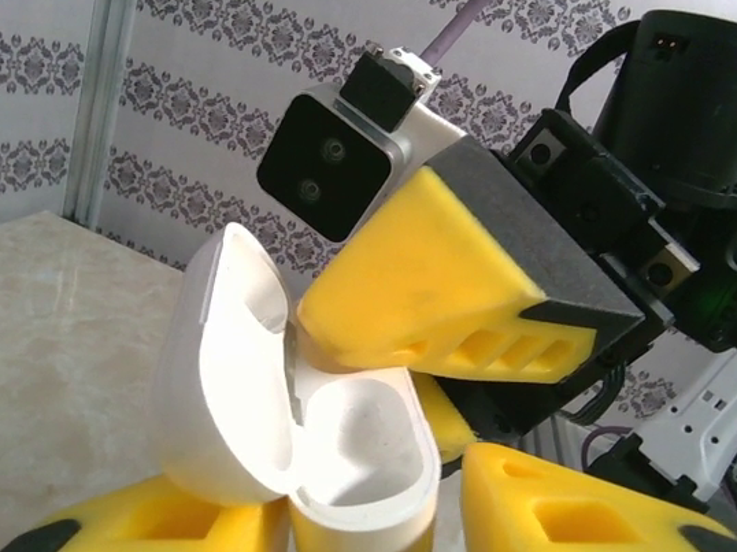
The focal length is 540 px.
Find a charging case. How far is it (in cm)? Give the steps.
Location: (343, 444)
Edge pixels: (172, 322), (431, 550)
Apparent span = √((431 - 172)² + (550 - 322)²) = 345 px
Physical span ≈ 4.8 cm
Depth = focal length × physical span / apparent span = 540 × 4.8 / 345 = 7.5 cm
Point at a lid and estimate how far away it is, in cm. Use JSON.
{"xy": [223, 425], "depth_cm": 6.1}
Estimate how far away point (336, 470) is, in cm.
7.7
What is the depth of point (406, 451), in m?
0.078
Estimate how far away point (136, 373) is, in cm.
53.6
